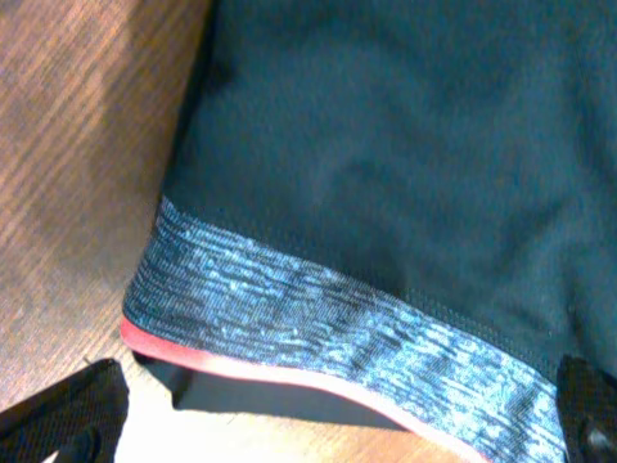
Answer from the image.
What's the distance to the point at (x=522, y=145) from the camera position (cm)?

12.5 centimeters

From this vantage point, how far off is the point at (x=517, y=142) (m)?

0.124 meters

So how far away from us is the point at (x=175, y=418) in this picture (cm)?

17.0 centimeters

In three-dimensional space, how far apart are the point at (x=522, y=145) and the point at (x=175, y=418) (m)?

0.163 meters

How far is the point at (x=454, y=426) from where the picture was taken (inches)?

5.7 inches

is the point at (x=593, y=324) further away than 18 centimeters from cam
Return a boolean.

false

